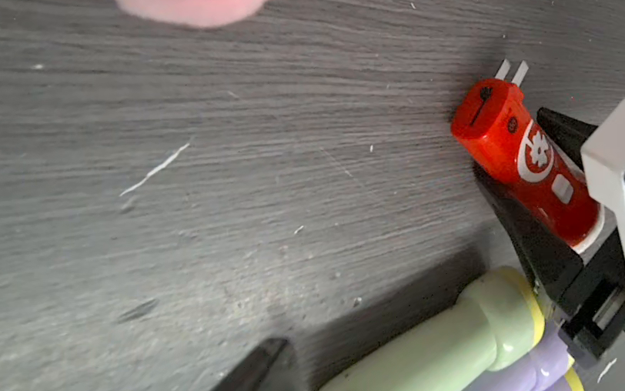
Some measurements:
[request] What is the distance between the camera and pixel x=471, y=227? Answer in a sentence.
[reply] The camera is 29.4 cm from pixel x=471, y=227.
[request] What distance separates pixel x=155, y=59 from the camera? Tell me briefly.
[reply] Approximately 18.5 cm.
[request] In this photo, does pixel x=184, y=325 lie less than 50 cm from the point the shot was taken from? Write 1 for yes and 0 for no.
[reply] 1
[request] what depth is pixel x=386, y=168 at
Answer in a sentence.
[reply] It's about 24.7 cm away.
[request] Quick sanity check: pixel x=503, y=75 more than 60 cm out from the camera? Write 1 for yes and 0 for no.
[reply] 0
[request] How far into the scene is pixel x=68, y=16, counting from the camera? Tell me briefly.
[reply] Roughly 17.1 cm from the viewpoint.
